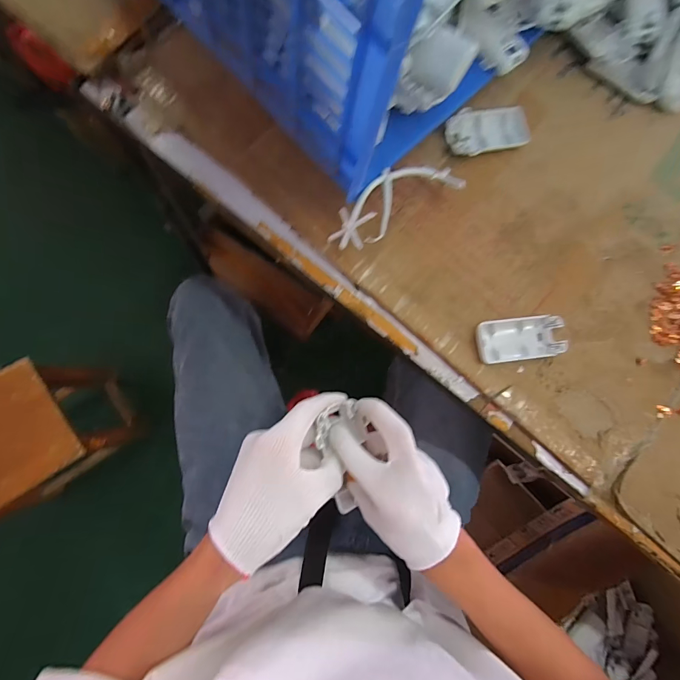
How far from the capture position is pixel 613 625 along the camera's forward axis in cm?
62.2

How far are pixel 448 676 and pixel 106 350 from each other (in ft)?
3.231

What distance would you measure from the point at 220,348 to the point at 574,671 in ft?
1.615

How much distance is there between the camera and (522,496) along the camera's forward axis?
0.778 meters

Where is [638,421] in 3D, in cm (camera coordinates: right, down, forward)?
(33.3, 9.1, 41.0)

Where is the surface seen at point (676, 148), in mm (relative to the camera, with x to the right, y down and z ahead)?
(418, -238, 457)

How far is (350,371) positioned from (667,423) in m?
0.799

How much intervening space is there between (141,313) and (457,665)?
38.97 inches

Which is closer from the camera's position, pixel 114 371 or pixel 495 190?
pixel 495 190

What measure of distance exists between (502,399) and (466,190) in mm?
242

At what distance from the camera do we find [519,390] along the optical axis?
1.325 feet

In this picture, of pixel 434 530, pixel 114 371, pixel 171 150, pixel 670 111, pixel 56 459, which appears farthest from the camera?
pixel 114 371

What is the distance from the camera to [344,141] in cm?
32.7

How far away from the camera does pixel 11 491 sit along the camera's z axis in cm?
63.9

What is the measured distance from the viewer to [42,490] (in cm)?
82.8

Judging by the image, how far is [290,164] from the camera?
408mm

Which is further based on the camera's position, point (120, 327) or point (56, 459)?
point (120, 327)

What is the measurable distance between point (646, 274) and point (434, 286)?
0.258m

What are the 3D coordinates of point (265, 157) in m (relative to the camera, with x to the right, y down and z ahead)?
(-0.082, -0.203, 0.408)

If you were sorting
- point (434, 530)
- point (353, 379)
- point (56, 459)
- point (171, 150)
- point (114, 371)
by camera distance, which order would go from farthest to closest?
point (353, 379)
point (114, 371)
point (56, 459)
point (171, 150)
point (434, 530)

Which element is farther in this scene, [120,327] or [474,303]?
[120,327]

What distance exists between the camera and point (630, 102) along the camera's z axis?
464 millimetres

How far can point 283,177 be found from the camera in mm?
409
